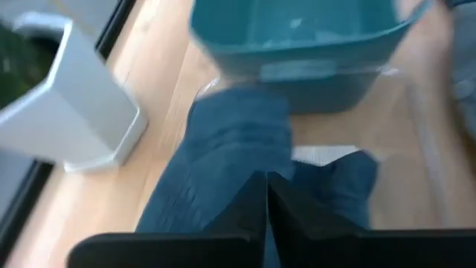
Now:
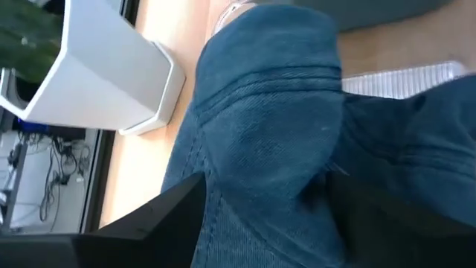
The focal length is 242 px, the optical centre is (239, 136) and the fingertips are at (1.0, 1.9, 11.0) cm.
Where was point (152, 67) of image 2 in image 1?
[119, 109]
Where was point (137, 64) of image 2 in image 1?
[107, 105]
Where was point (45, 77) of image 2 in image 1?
[14, 101]
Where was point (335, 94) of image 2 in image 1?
[288, 149]
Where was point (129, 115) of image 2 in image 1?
[84, 151]
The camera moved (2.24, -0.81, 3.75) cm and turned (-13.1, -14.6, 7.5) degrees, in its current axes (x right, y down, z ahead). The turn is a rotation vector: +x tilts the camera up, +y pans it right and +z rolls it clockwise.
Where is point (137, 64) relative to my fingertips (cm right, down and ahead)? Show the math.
Same point in image 1: (107, 105)
Lens distortion: small
With the camera's turn undone = (107, 105) rotated by (13.1, 14.6, -7.5) degrees = (168, 65)
Parallax in x = 168 − 137 = 31 px
Pixels from centre = 168 − 239 = -71 px
Depth = (focal length × move right − pixels from centre × move ahead) ÷ parallax = (242 × 2.24 − (-71) × 3.75) ÷ 31 = (542.08 − (-266.25)) ÷ 31 = 808.33 ÷ 31 = 26.1 cm
Right of the camera ≈ -11.2 cm
Down from the camera ≈ -7.8 cm
Offset = (right, down, depth) − fingertips = (-11.2, -7.8, 26.1) − (1.0, 1.9, 11.0) = (-12.2, -9.7, 15.1) cm
Between the fingers? no
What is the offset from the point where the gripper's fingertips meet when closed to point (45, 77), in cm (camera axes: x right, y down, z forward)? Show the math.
Same point in image 1: (14, 101)
Lens distortion: small
With the camera's turn undone = (14, 101) rotated by (13.1, 14.6, -7.5) degrees = (97, 76)
Parallax in x = 97 − 45 = 52 px
Pixels from centre = 97 − 239 = -142 px
Depth = (focal length × move right − pixels from centre × move ahead) ÷ parallax = (242 × 2.24 − (-142) × 3.75) ÷ 52 = (542.08 − (-532.5)) ÷ 52 = 1074.58 ÷ 52 = 20.7 cm
Right of the camera ≈ -16.9 cm
Down from the camera ≈ -5.1 cm
Offset = (right, down, depth) − fingertips = (-16.9, -5.1, 20.7) − (1.0, 1.9, 11.0) = (-17.9, -7.0, 9.7) cm
Between the fingers? no
